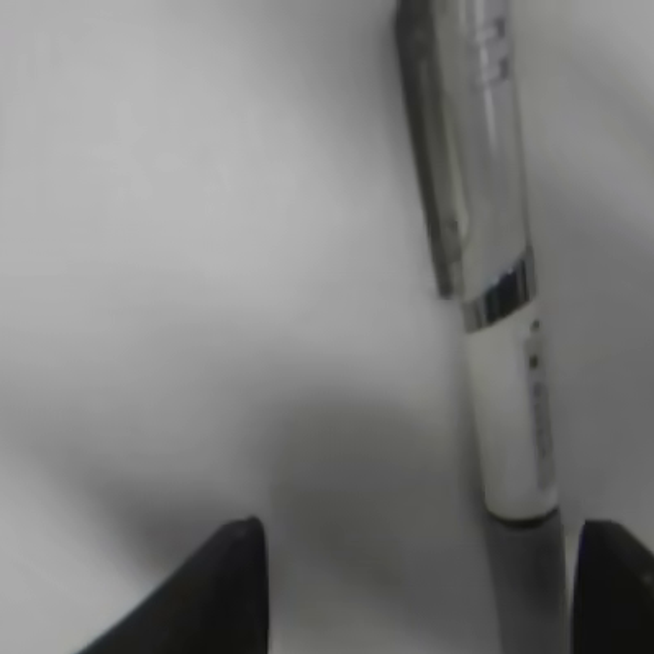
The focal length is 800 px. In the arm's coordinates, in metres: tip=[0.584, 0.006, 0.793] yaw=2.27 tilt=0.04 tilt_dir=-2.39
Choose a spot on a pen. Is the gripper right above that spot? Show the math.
Pen: at (508, 426)
Spot straight below the gripper: (416, 532)
Gap right in the image ≈ 0.014 m
Gap up in the image ≈ 0.022 m
Image right, in the arm's axes = (cos(yaw), sin(yaw)) = (cos(2.27), sin(2.27)) = (-0.644, 0.765)
Image up, in the arm's axes = (-sin(yaw), cos(yaw)) = (-0.765, -0.644)
Move = gap right * image right + gap up * image up = 0.014 * (-0.644, 0.765) + 0.022 * (-0.765, -0.644) = (-0.026, -0.003) m
New position = tip + move = (0.584, 0.006) + (-0.026, -0.003) = (0.558, 0.003) m
Length of the move = sqrt((-0.026)^2 + (-0.003)^2) = 0.026 m
Lined up (within 0.02 m)? 0.026 >= 0.02, so no
